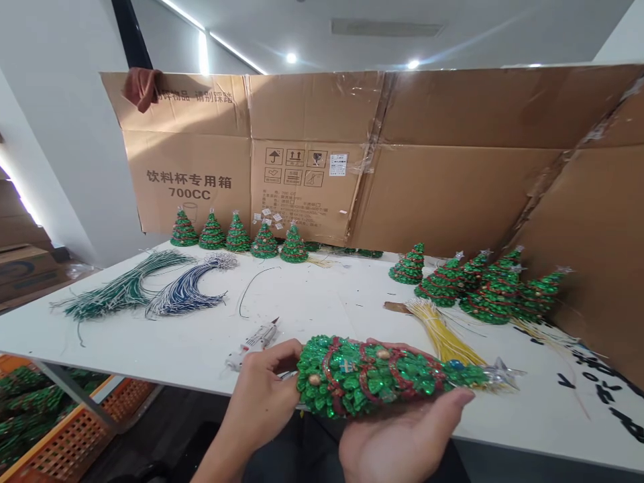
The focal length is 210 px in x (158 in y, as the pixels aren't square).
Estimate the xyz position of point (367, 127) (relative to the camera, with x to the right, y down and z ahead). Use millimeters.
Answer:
(122, -420, 606)

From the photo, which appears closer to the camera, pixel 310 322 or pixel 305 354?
pixel 305 354

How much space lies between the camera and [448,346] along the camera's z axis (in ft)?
1.458

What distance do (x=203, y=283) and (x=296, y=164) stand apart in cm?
56.0

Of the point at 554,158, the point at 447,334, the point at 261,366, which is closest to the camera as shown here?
the point at 261,366

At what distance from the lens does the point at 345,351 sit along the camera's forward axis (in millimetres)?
242

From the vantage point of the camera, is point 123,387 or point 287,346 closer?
point 287,346

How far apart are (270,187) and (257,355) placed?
662 millimetres

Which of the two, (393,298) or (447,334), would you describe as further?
(393,298)

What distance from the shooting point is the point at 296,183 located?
28.12 inches

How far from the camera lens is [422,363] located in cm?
22.0

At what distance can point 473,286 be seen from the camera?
65.4 centimetres

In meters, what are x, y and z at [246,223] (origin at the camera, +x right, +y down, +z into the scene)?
(-0.300, -0.095, 0.810)

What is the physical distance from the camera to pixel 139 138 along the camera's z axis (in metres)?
0.671

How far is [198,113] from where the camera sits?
623 mm

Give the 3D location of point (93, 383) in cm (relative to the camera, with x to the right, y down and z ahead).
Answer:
(-93.1, 76.7, 77.1)

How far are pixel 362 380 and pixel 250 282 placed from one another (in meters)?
0.448

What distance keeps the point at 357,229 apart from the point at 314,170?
12.06 inches

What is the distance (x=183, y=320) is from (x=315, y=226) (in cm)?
53.1

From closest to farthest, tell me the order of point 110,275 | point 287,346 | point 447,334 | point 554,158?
point 287,346 → point 447,334 → point 110,275 → point 554,158

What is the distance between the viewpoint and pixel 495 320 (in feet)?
1.887

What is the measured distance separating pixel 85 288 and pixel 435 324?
821 millimetres

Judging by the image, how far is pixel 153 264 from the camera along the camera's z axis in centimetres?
57.6
